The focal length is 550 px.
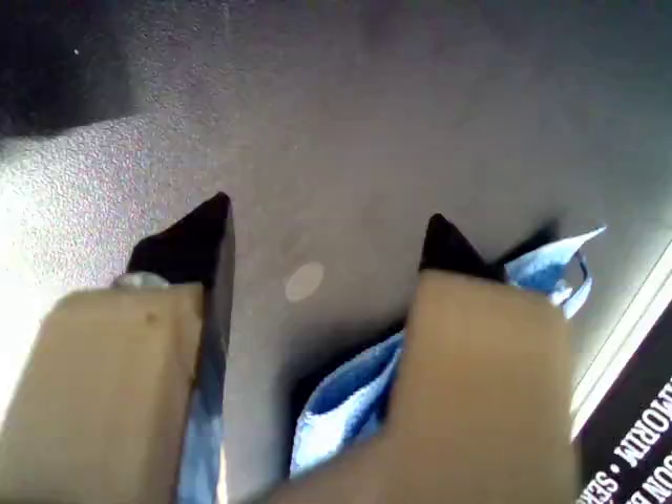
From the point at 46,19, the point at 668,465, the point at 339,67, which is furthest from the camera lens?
the point at 668,465

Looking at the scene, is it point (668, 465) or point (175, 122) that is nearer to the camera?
point (175, 122)

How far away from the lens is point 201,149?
95 millimetres

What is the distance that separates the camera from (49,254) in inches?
3.58

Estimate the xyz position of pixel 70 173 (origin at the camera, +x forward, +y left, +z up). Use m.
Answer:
(0.085, 0.038, 0.013)

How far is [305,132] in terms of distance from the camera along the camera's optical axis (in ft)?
0.351

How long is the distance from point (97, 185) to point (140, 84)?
0.018 metres

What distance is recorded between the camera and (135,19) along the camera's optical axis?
0.077 metres

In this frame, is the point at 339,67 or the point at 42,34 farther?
the point at 339,67

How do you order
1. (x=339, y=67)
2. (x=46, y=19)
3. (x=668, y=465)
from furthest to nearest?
(x=668, y=465), (x=339, y=67), (x=46, y=19)

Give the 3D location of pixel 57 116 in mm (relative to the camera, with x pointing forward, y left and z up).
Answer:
(79, 37, 21)

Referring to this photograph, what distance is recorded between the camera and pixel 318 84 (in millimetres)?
102

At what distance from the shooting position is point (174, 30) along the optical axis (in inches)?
3.19

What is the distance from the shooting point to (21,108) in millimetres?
76

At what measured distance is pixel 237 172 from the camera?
103mm

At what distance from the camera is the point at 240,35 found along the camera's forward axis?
0.087 m

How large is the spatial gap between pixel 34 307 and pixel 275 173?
5.0 cm

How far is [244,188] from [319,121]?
0.78 inches

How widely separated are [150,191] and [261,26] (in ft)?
0.108

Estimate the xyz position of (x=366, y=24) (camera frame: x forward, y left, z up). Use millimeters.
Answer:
(101, -10, 43)
